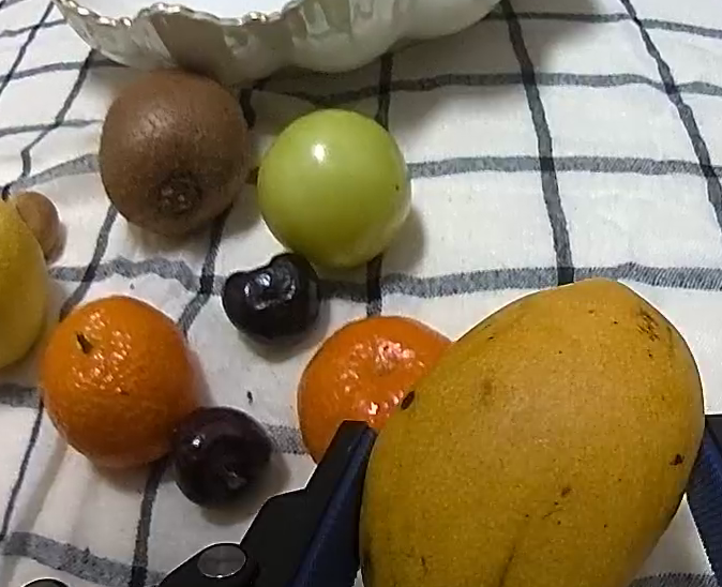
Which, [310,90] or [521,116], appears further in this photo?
[310,90]

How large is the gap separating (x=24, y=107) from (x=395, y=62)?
0.204 m

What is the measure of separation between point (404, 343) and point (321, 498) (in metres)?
0.068

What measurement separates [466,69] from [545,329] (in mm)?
201

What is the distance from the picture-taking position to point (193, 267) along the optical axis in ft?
0.757

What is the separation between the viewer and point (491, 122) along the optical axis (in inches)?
9.81

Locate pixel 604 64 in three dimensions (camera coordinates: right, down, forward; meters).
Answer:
(0.103, -0.100, 0.261)

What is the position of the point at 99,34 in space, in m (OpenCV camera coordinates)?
(-0.115, -0.103, 0.247)

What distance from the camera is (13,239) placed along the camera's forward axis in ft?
0.638

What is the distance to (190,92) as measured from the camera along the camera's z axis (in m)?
0.216

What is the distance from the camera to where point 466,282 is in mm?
208

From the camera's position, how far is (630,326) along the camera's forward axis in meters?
0.097

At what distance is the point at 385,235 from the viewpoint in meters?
0.199

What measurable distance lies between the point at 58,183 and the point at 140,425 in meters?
0.140

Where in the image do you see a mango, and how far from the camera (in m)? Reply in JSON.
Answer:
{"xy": [529, 495], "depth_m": 0.086}

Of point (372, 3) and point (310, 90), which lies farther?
point (310, 90)

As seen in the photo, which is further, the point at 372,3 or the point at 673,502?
the point at 372,3

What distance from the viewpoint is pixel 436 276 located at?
21.1 cm
